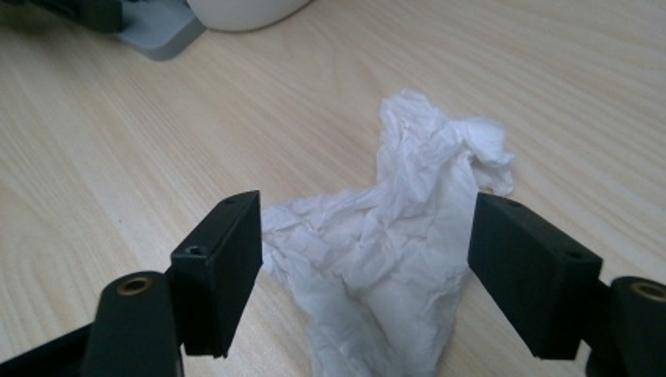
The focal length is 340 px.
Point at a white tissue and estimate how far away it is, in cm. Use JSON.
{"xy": [366, 247], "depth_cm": 14.7}
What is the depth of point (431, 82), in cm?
18.1
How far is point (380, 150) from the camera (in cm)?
16.3
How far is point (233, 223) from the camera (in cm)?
7.8
